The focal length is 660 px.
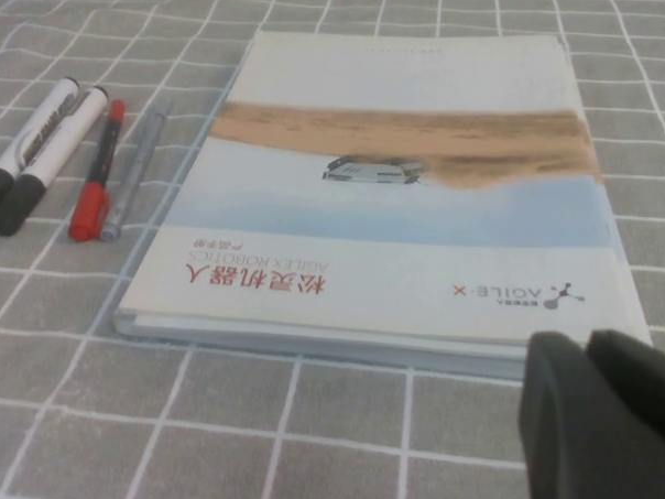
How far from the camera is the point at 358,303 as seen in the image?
11.21 inches

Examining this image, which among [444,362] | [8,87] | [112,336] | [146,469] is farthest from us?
[8,87]

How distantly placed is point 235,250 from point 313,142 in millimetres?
100

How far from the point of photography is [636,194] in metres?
0.365

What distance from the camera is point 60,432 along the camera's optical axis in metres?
0.259

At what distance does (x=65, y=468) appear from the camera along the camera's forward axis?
0.247 m

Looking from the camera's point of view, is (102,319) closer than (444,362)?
No

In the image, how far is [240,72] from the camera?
44.7 centimetres

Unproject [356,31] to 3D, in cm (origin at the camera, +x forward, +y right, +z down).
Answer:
(53.0, 1.9, -17.2)

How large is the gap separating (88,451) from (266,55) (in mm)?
303

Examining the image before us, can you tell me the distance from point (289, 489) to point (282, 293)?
0.085m

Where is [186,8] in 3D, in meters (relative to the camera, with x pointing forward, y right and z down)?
(0.578, -0.125, -0.208)

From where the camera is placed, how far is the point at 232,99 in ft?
1.376

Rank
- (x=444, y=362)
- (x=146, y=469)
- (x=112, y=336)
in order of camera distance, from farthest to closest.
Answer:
(x=112, y=336) → (x=444, y=362) → (x=146, y=469)

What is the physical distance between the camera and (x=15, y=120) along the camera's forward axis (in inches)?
17.42

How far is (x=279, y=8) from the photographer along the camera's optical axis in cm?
57.2

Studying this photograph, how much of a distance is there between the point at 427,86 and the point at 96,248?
0.225 metres

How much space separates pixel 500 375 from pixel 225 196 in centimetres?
16.3

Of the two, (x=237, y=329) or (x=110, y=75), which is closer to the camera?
(x=237, y=329)

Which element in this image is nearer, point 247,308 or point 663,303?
point 247,308

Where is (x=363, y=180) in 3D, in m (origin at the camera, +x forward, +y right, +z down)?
(0.353, 0.017, -0.037)

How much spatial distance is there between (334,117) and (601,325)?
0.665ft

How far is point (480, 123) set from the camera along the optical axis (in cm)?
38.9
